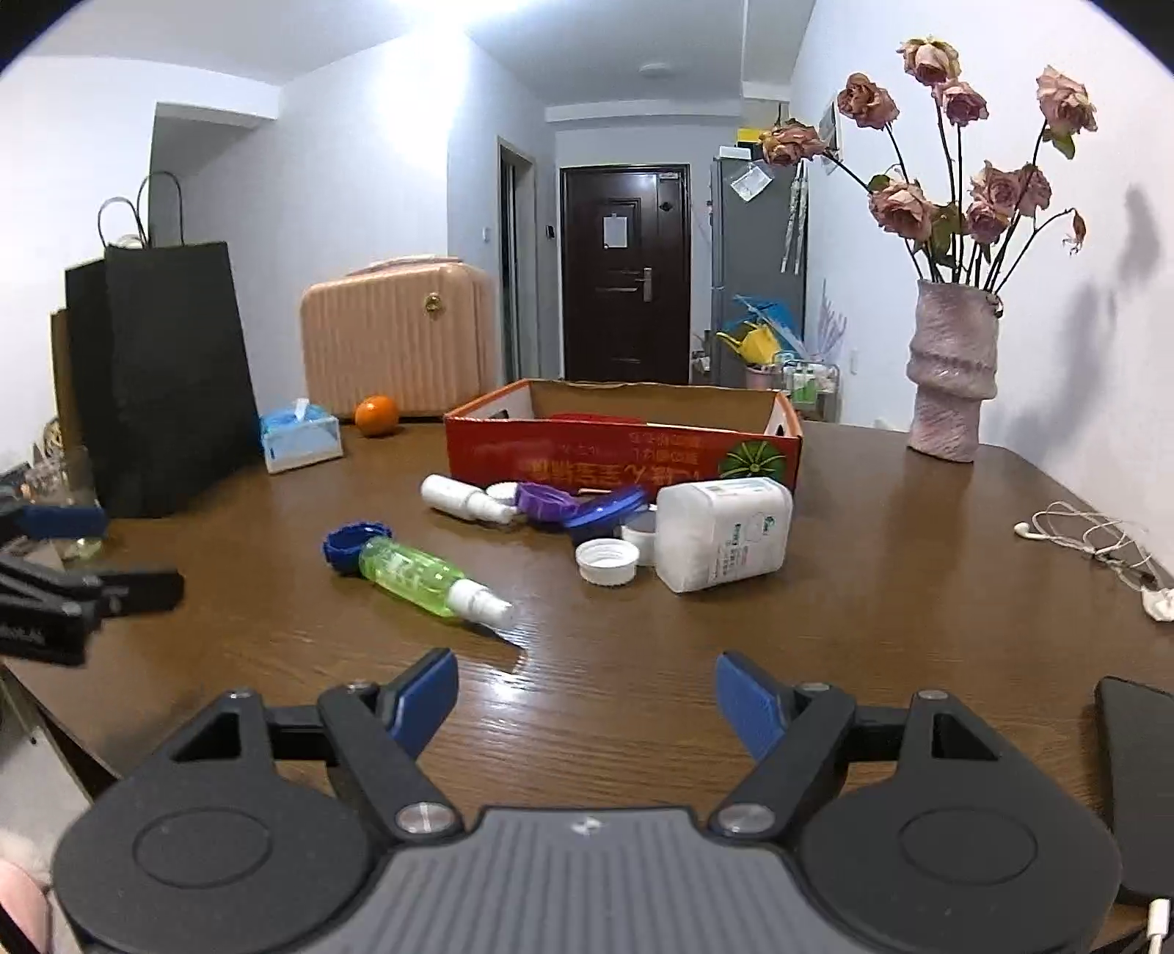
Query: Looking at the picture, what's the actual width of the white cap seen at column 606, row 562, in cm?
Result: ~4.0 centimeters
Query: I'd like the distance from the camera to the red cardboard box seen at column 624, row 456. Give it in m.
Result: ~0.473 meters
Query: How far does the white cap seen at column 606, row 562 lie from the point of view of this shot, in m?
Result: ~0.364 meters
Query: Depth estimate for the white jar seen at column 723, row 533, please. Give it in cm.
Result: ~32.9 centimeters
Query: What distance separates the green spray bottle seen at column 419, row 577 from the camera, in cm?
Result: ~32.0 centimeters
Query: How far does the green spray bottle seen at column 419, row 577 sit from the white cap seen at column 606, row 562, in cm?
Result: ~12.3 centimeters
